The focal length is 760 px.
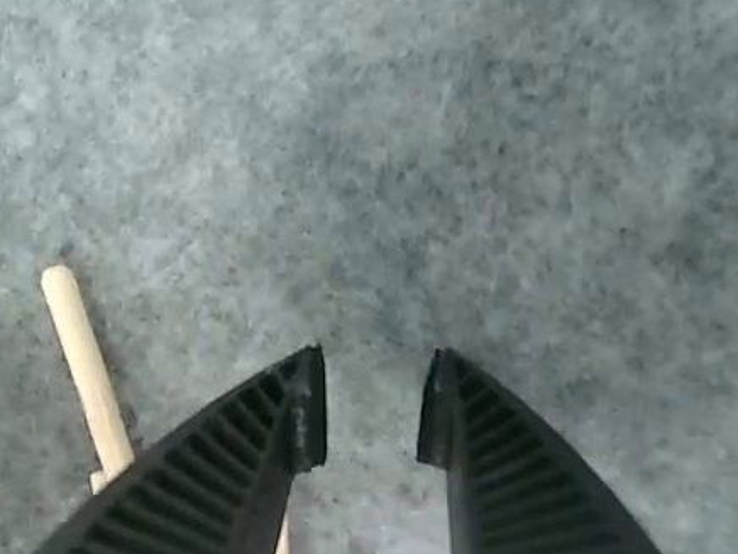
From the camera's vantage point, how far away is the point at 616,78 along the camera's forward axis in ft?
0.377

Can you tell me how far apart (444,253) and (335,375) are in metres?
0.030

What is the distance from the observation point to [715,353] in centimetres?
11.3

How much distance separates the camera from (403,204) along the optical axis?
0.129 meters

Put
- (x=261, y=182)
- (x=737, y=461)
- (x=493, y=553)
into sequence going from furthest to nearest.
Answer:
(x=261, y=182) > (x=737, y=461) > (x=493, y=553)

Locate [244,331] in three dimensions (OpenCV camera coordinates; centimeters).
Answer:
(-2.3, 1.0, 14.2)

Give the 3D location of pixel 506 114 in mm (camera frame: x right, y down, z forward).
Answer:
(22, -26, 122)

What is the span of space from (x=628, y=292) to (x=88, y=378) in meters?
0.100

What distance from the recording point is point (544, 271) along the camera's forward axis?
12.2 cm

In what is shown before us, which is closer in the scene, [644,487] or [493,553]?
[493,553]

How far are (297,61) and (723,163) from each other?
72 mm

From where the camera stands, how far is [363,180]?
0.131 meters

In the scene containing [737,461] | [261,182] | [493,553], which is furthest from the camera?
[261,182]

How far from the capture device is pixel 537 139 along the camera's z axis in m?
0.120

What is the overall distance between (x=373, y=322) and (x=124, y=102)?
6.4cm

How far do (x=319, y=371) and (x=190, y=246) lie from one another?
0.036m

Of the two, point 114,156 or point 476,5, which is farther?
point 114,156

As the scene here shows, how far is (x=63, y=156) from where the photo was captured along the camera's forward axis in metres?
0.152

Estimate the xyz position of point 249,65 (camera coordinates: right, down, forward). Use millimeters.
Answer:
(-21, -38, 137)

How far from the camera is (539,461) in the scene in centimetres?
10.2

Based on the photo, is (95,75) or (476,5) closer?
(476,5)

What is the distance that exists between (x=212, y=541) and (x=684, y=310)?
7.4 cm

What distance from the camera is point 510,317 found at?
0.124m
